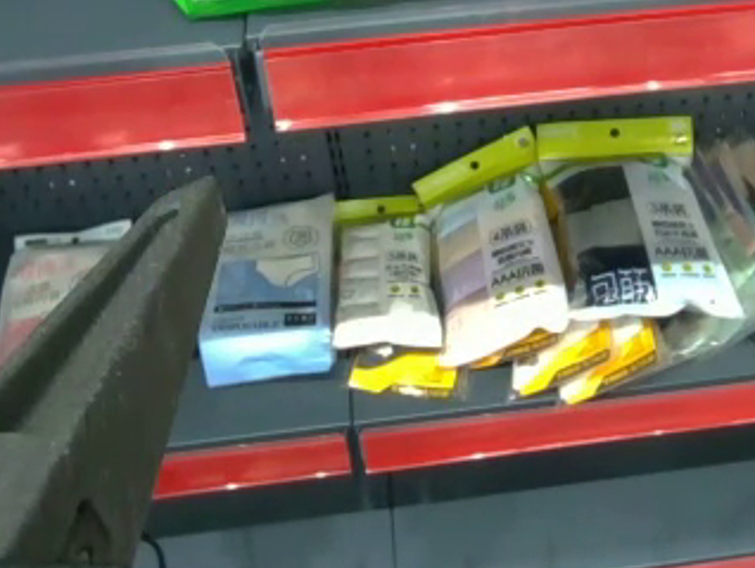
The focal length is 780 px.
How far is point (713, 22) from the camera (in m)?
0.381
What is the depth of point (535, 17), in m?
0.374
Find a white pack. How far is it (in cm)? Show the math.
Pixel: (385, 303)
Opposite edges: (338, 273), (430, 273)
Size in the image = 430 − 338 = 92 px
Physical size ≈ 8.7 cm
Depth = focal length × physical size / size in the image = 780 × 8.7 / 92 = 73.8 cm
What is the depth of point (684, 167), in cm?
76.6
